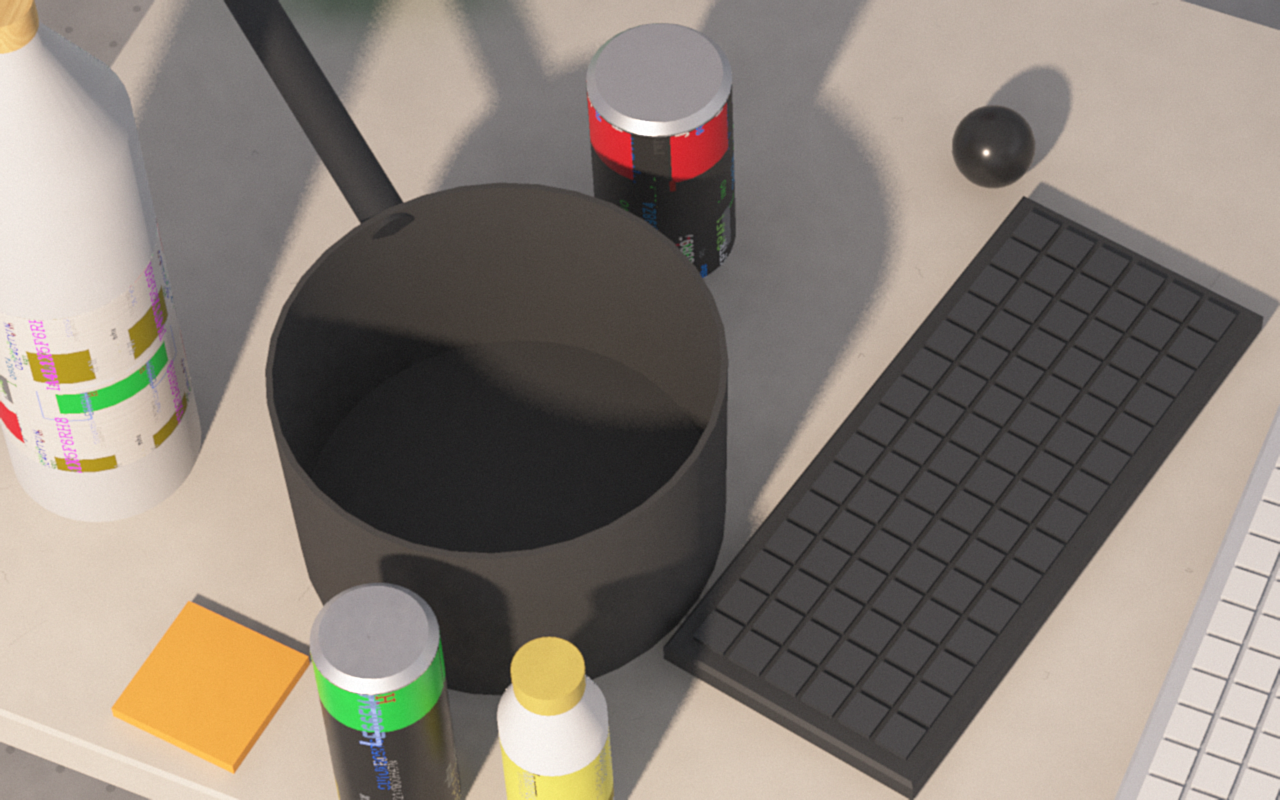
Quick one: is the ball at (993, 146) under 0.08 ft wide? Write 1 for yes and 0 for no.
0
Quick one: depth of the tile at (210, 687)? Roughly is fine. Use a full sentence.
The camera sees the tile at (210, 687) at a depth of 6 ft.
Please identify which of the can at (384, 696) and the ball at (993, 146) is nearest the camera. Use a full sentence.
Of the can at (384, 696) and the ball at (993, 146), the camera is closer to the can.
